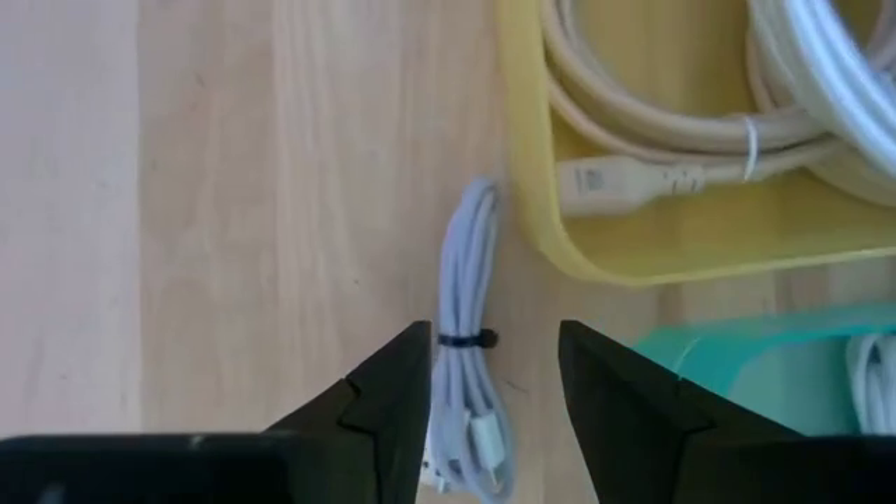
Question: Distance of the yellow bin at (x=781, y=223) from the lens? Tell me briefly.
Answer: Around 0.168 m.

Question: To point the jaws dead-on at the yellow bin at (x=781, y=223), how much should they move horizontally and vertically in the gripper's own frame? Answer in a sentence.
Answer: The offset is 0.113 m to the right and 0.010 m up.

